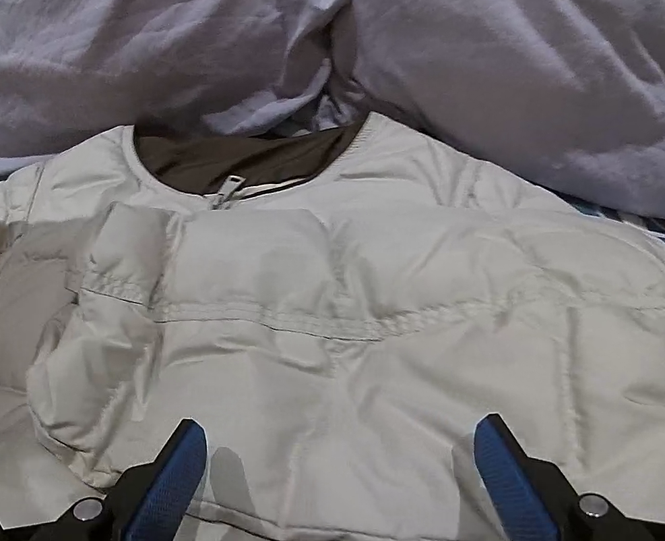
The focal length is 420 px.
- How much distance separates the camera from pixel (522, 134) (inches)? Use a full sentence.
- Measured from the camera, pixel (522, 134) is 11.1 inches away.
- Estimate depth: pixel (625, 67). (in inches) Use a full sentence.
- Pixel (625, 67) appears at a camera distance of 8.6 inches.
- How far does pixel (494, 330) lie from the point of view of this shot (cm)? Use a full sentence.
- Measured from the camera, pixel (494, 330) is 14.7 centimetres away.
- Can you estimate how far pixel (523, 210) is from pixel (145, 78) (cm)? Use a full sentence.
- In the real scene, pixel (145, 78) and pixel (523, 210) are separated by 30.2 centimetres, point to point.
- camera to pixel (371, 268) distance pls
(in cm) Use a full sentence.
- Measured from the camera, pixel (371, 268) is 19.1 centimetres away.
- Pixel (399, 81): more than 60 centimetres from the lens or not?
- no
